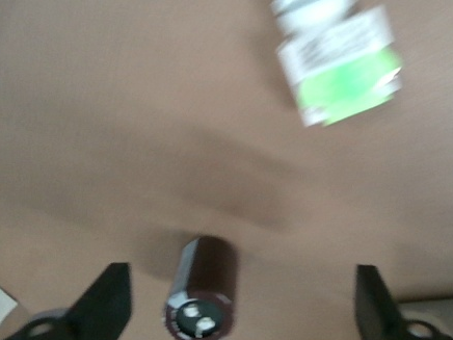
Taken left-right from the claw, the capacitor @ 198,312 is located 18 millimetres left.
